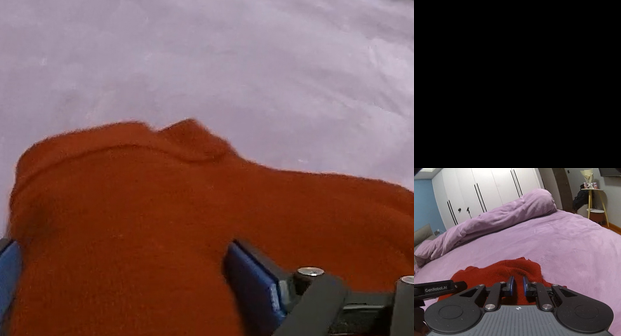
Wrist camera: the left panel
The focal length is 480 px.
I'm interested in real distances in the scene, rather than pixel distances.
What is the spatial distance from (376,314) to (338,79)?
291 mm

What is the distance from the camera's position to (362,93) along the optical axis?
14.02 inches

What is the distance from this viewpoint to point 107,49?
0.972 ft

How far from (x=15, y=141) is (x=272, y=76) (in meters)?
0.191

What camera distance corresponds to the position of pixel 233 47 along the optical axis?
35.0 centimetres

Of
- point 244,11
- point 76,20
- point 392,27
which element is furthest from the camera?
point 392,27

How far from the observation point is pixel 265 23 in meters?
0.404

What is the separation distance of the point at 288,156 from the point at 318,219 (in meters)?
0.095

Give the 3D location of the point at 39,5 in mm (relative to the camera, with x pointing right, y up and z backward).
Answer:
(-120, 120, -318)

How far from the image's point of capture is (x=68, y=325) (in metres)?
0.108

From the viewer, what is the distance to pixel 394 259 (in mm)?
176

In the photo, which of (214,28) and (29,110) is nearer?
(29,110)

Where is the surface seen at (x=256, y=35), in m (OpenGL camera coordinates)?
(0.042, 0.107, -0.378)

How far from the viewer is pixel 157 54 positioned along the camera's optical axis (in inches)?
12.22

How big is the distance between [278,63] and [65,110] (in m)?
0.178

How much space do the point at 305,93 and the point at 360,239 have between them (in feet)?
0.560

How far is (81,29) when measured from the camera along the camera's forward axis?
0.308 meters

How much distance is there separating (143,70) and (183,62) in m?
0.033

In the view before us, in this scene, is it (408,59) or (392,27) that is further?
(392,27)

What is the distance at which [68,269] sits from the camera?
0.398 feet

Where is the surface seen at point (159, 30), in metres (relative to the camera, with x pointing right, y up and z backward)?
(-0.033, 0.100, -0.337)

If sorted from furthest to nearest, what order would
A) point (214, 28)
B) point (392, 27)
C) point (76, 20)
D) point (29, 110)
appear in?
point (392, 27), point (214, 28), point (76, 20), point (29, 110)
